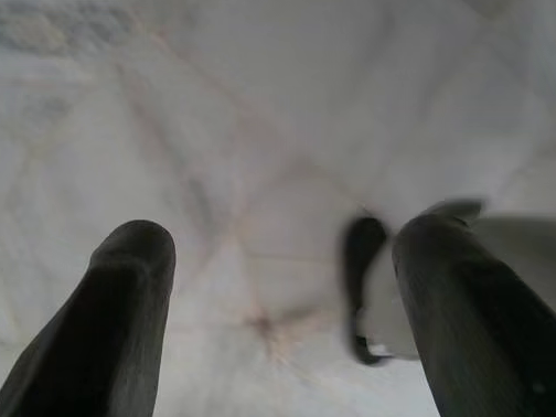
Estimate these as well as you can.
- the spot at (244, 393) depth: 62.8 cm.
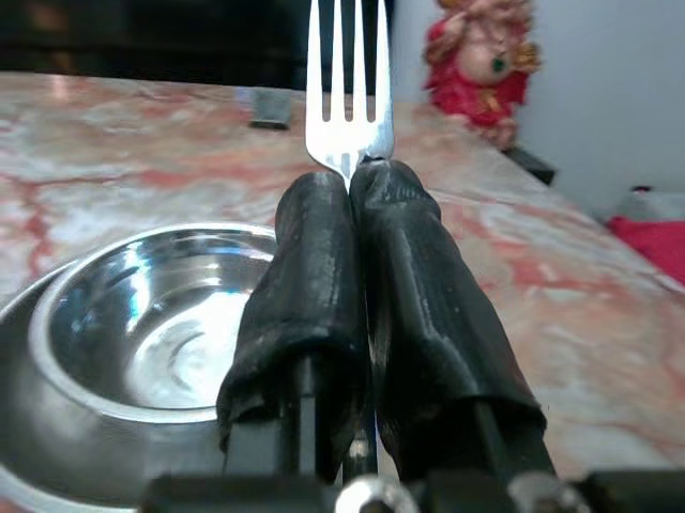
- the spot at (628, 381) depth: 26.1 cm.
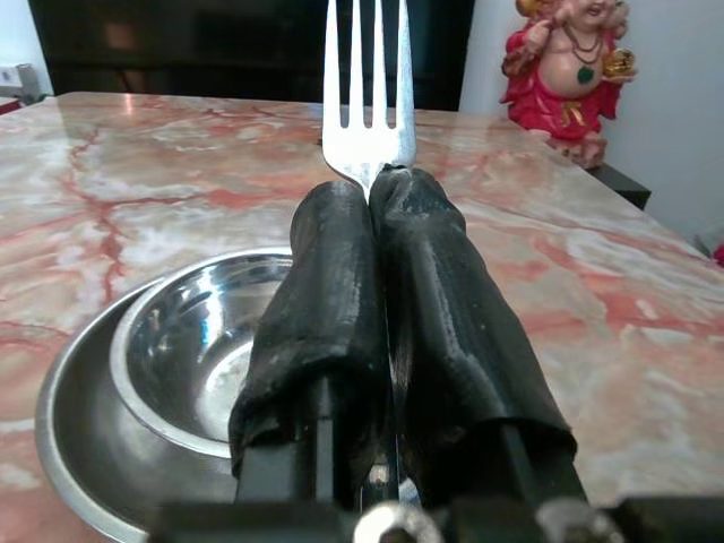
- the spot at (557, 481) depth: 6.5 cm.
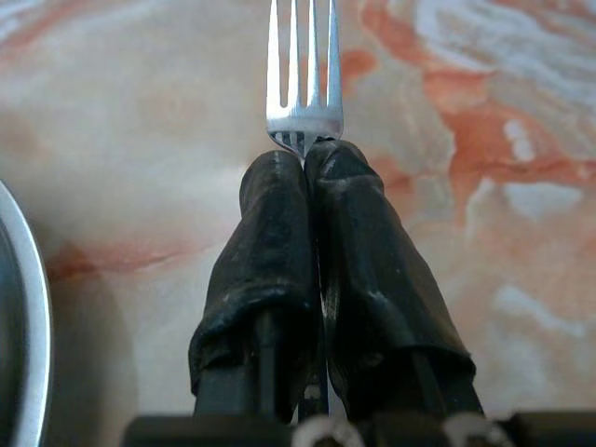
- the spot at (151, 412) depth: 10.2 cm.
